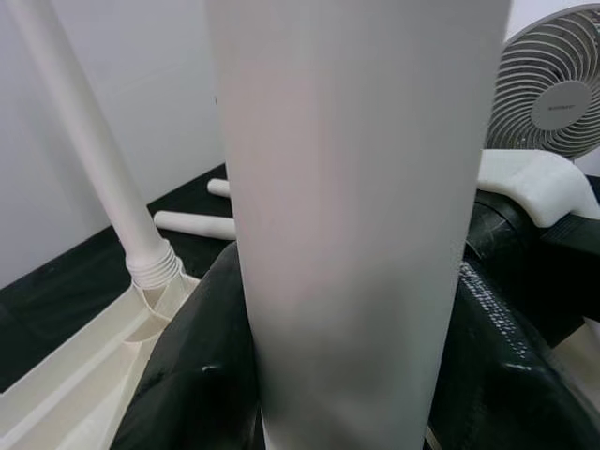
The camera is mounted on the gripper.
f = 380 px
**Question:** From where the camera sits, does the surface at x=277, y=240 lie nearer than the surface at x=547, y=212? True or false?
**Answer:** true

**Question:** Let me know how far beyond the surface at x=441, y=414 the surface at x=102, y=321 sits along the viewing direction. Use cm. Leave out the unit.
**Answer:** 28.0

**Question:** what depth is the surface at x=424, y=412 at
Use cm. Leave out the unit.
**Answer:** 6.6

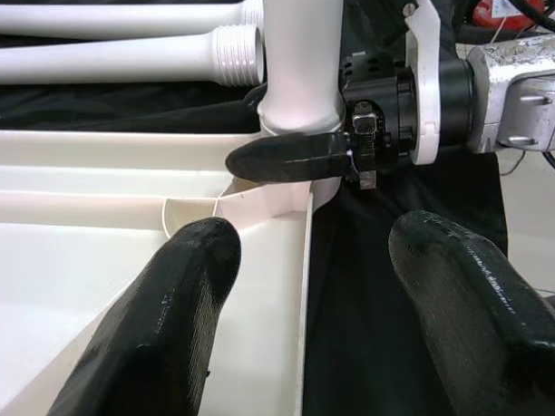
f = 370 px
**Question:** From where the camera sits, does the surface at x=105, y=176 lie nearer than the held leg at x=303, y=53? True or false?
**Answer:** false

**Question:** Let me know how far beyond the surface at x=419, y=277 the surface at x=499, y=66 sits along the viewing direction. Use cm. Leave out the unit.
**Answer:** 8.7

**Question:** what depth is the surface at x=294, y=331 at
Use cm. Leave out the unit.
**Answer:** 18.7

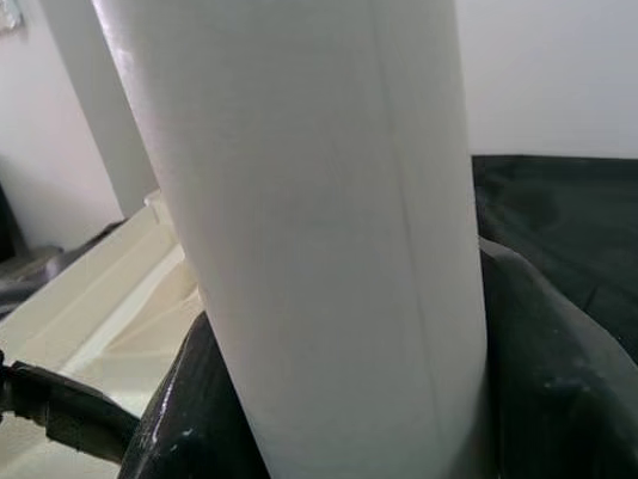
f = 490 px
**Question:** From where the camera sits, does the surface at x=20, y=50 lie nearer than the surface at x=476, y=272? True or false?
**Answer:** false

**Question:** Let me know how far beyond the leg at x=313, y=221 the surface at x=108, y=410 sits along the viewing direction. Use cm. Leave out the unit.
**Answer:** 15.1

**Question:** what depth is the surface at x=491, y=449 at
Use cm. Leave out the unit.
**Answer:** 6.6

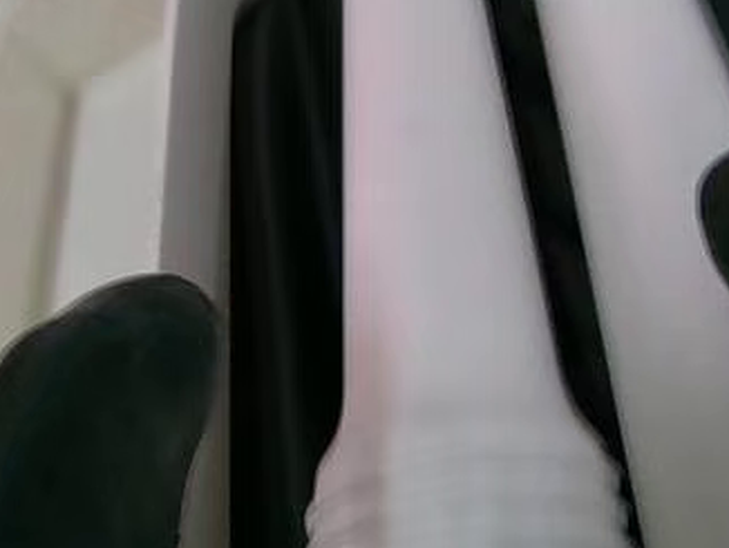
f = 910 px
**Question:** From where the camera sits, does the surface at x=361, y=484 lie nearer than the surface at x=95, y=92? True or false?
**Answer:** true

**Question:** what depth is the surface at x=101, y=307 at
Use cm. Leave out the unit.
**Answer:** 9.0

